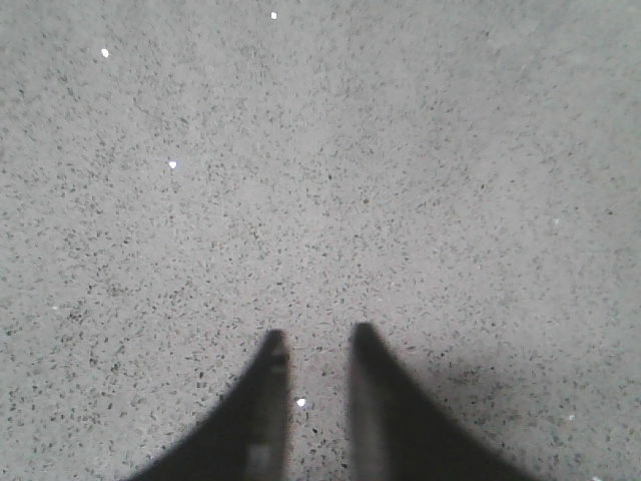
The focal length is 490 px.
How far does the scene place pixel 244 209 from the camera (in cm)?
28.8

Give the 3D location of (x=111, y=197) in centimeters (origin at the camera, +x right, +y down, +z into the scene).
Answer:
(-11.8, -1.8, 28.6)

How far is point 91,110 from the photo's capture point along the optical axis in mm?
316

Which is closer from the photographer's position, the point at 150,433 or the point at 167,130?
the point at 150,433

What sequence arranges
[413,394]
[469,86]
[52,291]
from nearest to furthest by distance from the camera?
[413,394] → [52,291] → [469,86]

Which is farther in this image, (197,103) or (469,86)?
(469,86)

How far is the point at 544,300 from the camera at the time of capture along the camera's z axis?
0.27 meters

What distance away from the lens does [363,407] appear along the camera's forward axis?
9.1 centimetres

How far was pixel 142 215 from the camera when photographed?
282 mm

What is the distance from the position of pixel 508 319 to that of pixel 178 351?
0.17 meters

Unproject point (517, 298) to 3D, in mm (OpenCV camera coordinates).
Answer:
(109, 38, 271)

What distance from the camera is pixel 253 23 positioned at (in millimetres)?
364

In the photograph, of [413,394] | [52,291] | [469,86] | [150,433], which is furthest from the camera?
[469,86]

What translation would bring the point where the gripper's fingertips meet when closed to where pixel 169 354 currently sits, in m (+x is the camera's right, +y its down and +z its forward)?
(-0.076, 0.030, 0.129)

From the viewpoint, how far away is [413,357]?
0.828 ft

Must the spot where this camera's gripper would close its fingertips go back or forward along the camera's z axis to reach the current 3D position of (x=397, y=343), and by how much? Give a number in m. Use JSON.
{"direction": "forward", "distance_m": 0.139}

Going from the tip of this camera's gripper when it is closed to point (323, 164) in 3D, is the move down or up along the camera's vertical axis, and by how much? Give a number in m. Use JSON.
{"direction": "up", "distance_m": 0.072}

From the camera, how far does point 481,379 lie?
249 mm

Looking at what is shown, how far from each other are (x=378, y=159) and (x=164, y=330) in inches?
6.34

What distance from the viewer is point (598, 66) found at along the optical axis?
36.2cm

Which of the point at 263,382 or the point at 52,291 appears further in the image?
the point at 52,291

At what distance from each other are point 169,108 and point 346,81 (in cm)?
12.0

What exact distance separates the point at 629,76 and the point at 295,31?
24.3 centimetres

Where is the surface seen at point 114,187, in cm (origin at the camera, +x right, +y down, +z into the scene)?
(-11.8, -2.4, 28.9)

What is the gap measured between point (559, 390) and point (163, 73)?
30.4 cm

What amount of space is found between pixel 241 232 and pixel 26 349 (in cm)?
12.0

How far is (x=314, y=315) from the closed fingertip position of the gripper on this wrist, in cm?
14.4
